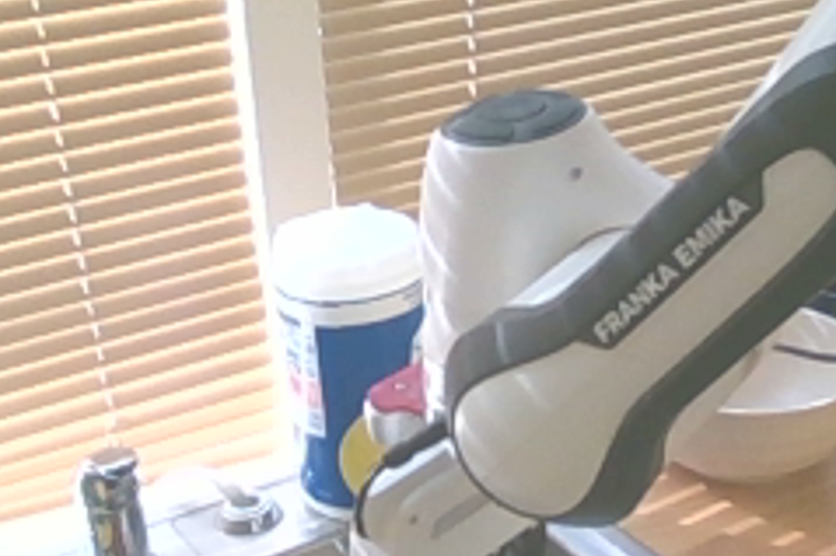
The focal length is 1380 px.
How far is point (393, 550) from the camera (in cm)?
69.2
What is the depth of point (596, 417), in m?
0.53
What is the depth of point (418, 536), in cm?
69.8
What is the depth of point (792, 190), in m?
0.46
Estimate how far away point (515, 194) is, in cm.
61.8
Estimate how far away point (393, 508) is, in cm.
68.6
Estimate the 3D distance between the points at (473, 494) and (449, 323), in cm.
10.4
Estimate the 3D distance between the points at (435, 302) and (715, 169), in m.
0.23
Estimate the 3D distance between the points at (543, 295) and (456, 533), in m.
0.20
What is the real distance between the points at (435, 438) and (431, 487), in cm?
2.5
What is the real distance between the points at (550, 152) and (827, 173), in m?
0.18
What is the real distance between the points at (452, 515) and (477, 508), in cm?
1.6
